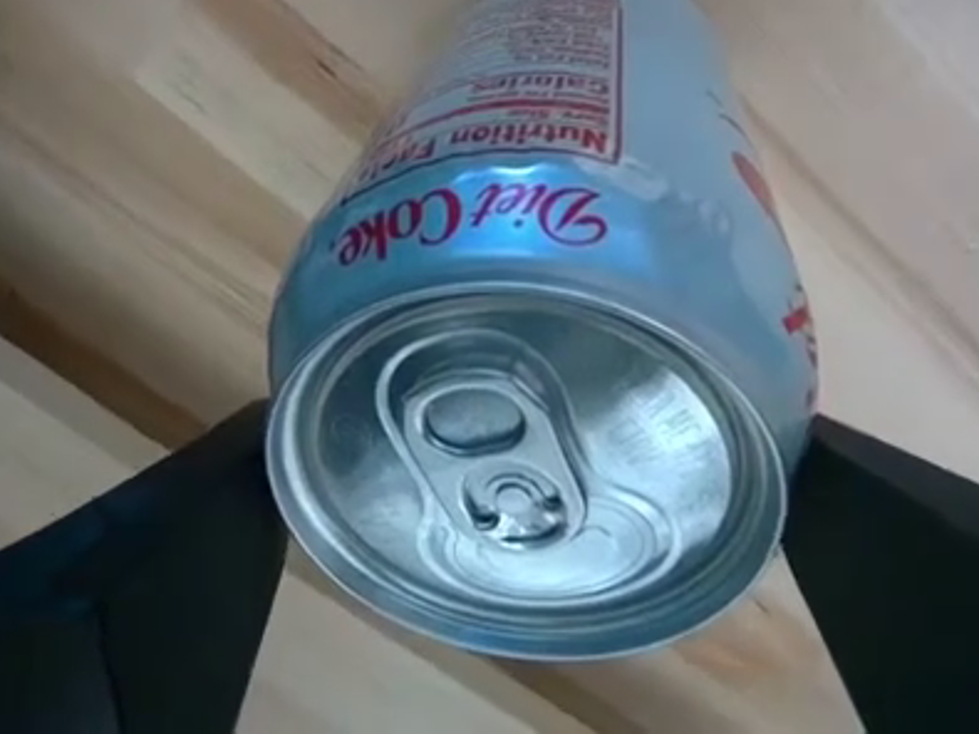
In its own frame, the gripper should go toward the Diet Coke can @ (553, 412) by 0.0 centimeters to the right and 1.3 centimeters up.
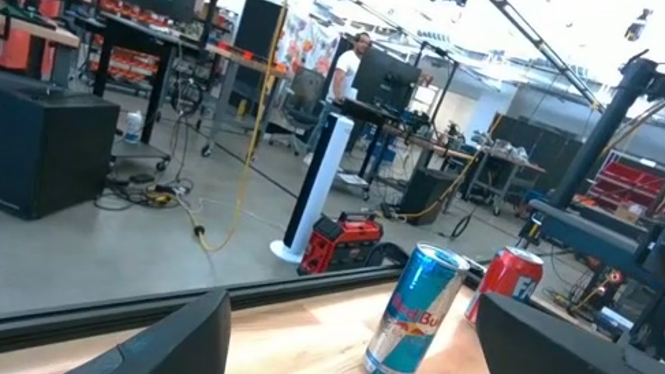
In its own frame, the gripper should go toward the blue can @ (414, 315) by 7.7 centimeters to the right and 14.7 centimeters down.
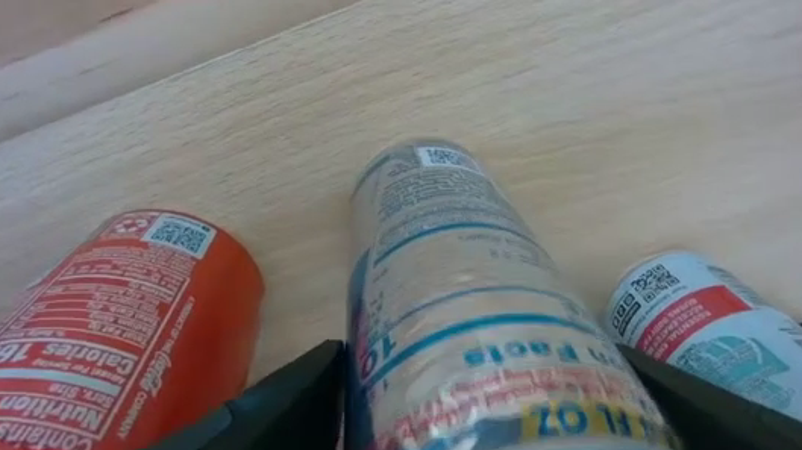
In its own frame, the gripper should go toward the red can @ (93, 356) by 8.0 centimeters to the left and 0.5 centimeters up.
